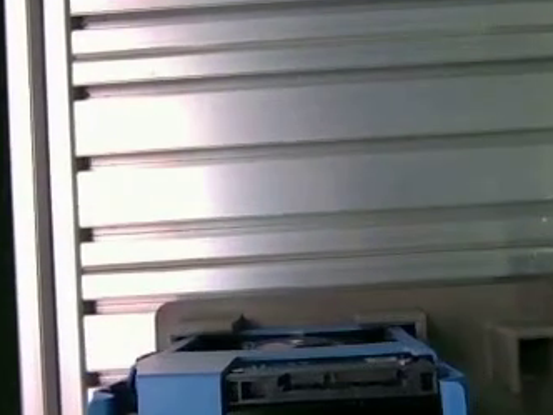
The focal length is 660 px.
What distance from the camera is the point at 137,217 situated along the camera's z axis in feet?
1.210

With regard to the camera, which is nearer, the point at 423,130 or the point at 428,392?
the point at 428,392

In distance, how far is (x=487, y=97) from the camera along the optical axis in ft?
1.178

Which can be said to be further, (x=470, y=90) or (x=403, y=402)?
(x=470, y=90)

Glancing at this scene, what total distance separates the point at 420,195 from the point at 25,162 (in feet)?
0.721

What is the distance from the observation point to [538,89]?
0.358m

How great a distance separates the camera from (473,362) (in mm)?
345

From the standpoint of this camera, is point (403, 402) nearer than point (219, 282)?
Yes

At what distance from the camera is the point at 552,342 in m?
0.311

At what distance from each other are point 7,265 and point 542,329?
42.07 inches

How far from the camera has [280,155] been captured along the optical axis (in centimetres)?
36.5

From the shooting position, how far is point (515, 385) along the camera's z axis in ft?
0.998

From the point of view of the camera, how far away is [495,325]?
0.335 meters

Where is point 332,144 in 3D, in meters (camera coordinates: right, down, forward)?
(0.031, -0.035, 0.364)

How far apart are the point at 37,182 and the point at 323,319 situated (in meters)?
0.176

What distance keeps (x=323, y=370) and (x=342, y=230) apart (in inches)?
6.29

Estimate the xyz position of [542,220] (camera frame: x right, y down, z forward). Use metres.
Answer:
(0.146, 0.007, 0.353)

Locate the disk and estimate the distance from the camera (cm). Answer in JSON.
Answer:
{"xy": [275, 379], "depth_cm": 20.5}
